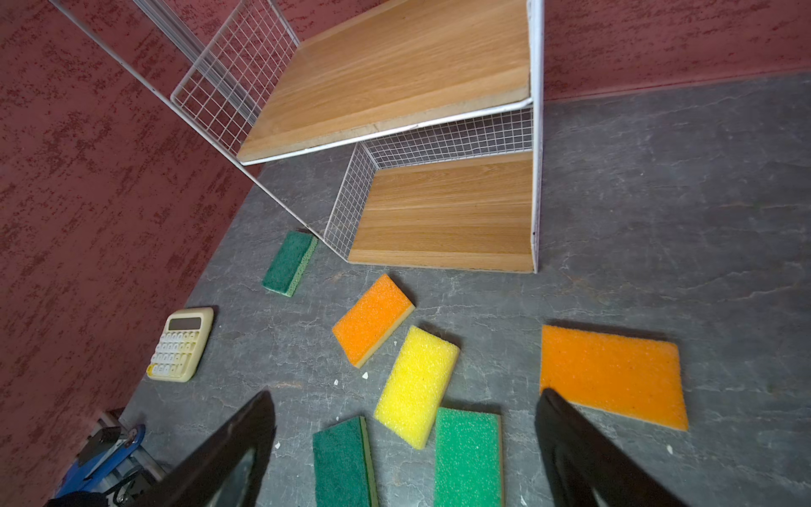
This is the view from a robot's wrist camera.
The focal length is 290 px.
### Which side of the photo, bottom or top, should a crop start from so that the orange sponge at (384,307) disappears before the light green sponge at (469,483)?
top

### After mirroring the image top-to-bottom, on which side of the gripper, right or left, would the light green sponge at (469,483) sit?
right

